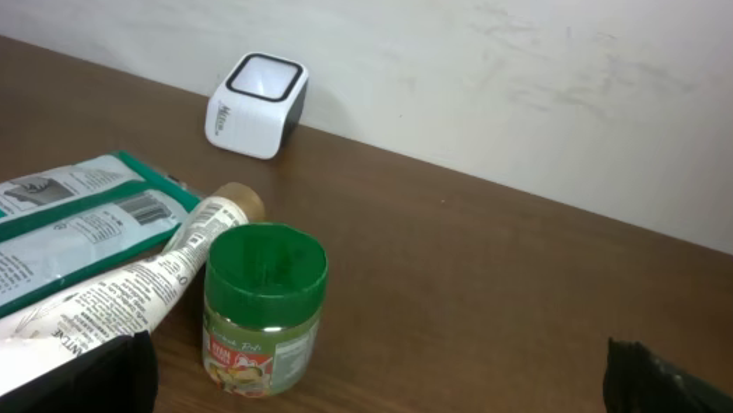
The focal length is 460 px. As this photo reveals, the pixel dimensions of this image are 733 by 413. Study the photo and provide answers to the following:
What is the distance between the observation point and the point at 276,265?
249mm

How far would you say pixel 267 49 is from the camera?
61.3cm

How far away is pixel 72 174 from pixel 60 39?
1.354ft

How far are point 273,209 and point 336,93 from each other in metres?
0.24

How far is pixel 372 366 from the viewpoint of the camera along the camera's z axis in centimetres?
31.0

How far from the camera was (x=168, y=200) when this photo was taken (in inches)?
15.49

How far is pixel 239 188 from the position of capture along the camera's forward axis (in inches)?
14.53

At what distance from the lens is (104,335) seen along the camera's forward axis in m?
0.24

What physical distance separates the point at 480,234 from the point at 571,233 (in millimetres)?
133

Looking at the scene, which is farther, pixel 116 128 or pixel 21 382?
pixel 116 128

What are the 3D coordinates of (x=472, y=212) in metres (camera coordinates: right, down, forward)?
(0.125, 0.006, 0.536)

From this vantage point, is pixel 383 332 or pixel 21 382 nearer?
pixel 21 382

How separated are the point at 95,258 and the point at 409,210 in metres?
0.30

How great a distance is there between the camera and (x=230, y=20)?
606 millimetres

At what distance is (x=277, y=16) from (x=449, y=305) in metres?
0.43

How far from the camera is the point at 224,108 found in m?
0.51

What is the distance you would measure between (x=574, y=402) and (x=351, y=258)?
206 mm

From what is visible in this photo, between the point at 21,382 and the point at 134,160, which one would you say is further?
the point at 134,160

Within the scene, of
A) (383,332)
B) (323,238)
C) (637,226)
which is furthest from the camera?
(637,226)

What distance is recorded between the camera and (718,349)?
0.42 metres

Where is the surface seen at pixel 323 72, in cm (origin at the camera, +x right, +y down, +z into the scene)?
(-5.7, -18.2, 61.1)

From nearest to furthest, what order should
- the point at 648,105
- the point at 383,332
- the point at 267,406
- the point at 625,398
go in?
the point at 625,398 → the point at 267,406 → the point at 383,332 → the point at 648,105

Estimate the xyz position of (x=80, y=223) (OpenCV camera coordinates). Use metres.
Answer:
(-0.215, 0.013, 0.340)
